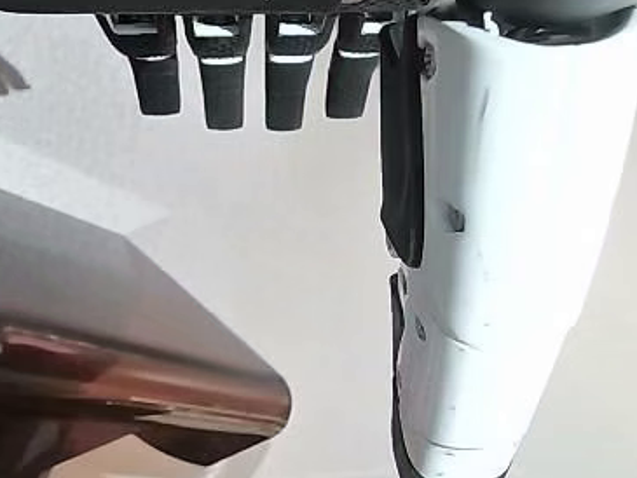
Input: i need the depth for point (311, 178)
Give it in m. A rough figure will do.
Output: Roughly 0.98 m from the viewpoint.
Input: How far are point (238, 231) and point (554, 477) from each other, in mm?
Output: About 1188 mm.
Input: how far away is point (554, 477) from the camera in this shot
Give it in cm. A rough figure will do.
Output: 160 cm.
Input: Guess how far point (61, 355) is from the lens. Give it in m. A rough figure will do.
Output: Approximately 0.33 m.
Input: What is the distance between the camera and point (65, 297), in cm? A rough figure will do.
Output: 39 cm, roughly.
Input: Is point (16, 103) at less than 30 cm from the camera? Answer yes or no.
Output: no
